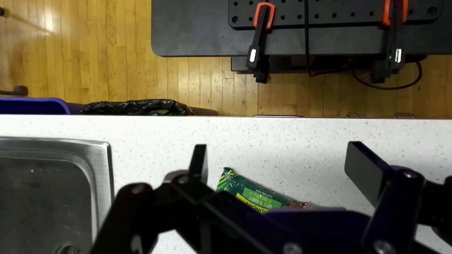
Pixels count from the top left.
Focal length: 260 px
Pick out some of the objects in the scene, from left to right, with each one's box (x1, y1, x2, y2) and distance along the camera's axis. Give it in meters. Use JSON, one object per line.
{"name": "stainless steel sink", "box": [0, 138, 114, 254], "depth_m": 0.607}
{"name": "blue plastic bin", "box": [0, 97, 84, 115], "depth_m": 0.932}
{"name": "black trash bag", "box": [80, 99, 194, 116], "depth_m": 0.802}
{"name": "green granola bar wrapper", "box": [216, 168, 311, 213], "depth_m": 0.341}
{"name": "black orange clamp", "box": [246, 2, 275, 83], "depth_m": 0.390}
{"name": "black orange clamp", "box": [370, 0, 408, 83], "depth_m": 0.358}

